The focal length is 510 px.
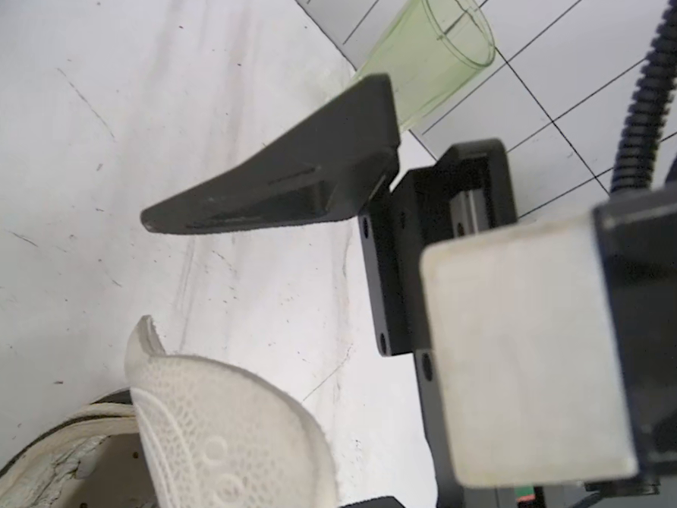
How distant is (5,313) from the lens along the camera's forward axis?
270 mm

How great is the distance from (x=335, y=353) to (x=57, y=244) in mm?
220

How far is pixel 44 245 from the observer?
0.981ft

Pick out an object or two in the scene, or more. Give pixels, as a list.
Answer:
- insole [240, 490]

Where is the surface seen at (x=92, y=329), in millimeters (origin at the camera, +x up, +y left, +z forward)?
(-44, 153, 298)

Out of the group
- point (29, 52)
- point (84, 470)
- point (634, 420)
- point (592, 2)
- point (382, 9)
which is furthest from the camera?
point (382, 9)

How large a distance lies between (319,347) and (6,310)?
0.223 meters

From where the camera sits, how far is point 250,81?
47.0 cm

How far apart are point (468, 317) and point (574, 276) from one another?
0.013 m

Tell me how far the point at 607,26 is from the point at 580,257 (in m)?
0.550

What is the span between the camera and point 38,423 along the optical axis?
0.846 ft

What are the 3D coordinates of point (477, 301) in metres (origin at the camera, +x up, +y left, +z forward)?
(-0.006, -0.018, 0.069)

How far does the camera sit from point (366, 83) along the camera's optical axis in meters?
0.141

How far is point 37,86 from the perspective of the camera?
1.111ft

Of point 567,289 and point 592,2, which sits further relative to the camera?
point 592,2

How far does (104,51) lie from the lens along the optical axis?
38.4cm

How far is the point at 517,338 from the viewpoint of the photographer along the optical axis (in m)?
0.067

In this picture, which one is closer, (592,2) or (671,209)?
(671,209)
